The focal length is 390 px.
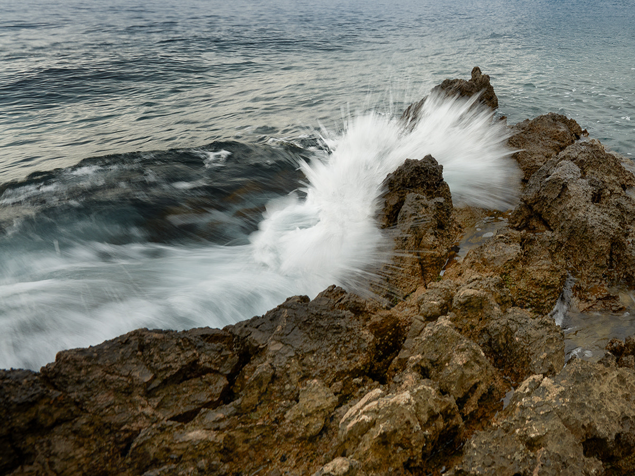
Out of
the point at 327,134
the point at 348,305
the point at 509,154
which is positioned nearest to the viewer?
the point at 348,305

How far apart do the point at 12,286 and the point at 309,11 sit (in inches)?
1593

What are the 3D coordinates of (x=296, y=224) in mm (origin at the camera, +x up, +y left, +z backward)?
(205, 318, -5895)

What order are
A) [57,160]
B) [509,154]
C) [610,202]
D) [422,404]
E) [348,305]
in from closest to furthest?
[422,404]
[348,305]
[610,202]
[509,154]
[57,160]

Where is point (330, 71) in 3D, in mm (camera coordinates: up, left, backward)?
(7093, -573, -16453)

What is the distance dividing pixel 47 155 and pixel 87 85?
20.2 feet

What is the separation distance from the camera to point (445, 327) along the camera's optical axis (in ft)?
8.34

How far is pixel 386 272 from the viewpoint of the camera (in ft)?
12.5

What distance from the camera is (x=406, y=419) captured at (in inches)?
75.4

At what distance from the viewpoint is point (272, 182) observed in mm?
7664

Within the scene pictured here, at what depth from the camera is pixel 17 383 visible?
203 cm

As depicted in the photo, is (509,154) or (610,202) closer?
(610,202)

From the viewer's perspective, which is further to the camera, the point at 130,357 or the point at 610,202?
the point at 610,202

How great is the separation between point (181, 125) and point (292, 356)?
925 cm

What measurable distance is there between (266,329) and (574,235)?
3098 mm

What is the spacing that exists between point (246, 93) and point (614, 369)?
13.1m

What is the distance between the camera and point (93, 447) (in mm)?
2014

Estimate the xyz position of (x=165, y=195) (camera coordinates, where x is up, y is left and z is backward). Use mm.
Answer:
(754, 2684, -6855)

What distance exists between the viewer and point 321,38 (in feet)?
77.7

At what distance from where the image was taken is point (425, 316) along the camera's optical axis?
295 cm

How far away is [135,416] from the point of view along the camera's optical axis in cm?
214

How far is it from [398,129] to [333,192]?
11.9 ft

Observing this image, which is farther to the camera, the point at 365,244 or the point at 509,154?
the point at 509,154
